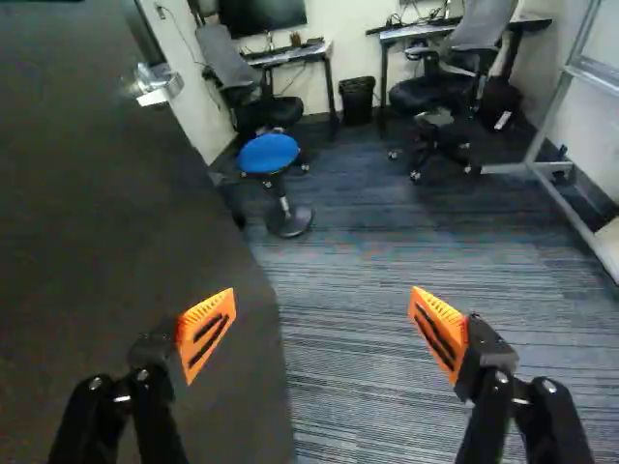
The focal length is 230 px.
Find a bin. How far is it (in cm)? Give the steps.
Position in the image: (355, 91)
Endpoints: (342, 101), (371, 101)
Size in the image = 371 - 342 = 29 px
Physical size: about 30.5 cm
Distance = focal length * physical size / size in the image = 230 * 30.5 / 29 = 241.9 cm
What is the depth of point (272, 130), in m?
1.758
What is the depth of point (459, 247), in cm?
125.6
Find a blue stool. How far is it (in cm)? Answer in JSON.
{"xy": [265, 157], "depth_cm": 115.5}
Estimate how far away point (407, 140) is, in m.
2.155
